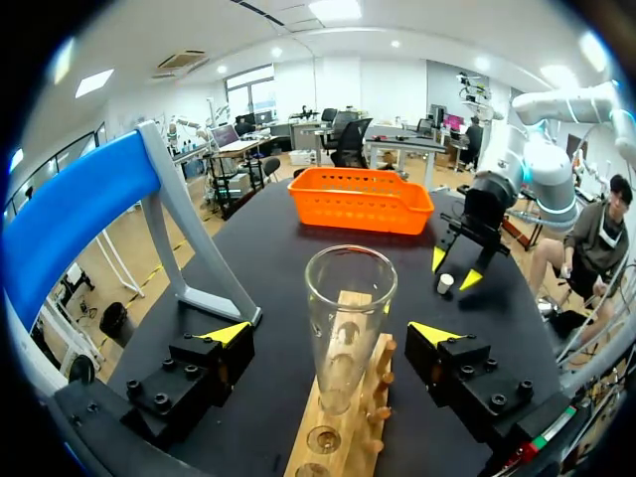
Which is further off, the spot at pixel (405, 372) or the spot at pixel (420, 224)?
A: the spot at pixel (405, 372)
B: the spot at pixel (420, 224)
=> B
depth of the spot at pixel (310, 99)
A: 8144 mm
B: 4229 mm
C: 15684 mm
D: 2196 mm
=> B
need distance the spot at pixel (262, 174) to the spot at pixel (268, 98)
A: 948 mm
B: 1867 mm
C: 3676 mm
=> C
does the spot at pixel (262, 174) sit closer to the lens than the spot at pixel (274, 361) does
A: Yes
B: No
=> B
